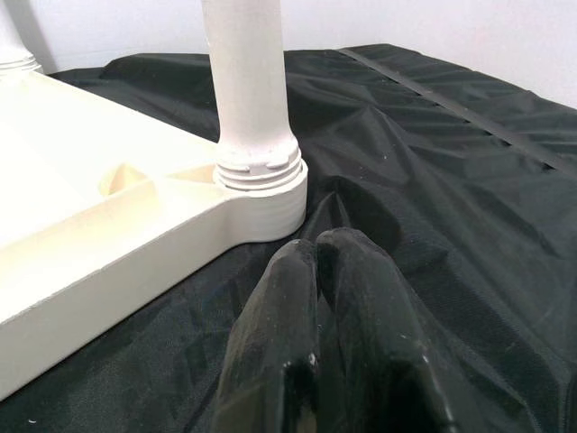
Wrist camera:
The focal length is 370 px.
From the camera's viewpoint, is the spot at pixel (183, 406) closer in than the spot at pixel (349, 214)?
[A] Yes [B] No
[A]

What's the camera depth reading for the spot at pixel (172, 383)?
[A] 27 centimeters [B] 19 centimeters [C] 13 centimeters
[C]

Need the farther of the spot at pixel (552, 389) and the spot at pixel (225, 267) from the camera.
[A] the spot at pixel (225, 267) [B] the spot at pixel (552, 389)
[A]

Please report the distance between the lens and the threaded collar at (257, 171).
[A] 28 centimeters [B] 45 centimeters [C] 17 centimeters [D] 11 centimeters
[C]

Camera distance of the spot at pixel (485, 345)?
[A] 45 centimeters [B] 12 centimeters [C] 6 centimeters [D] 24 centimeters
[B]

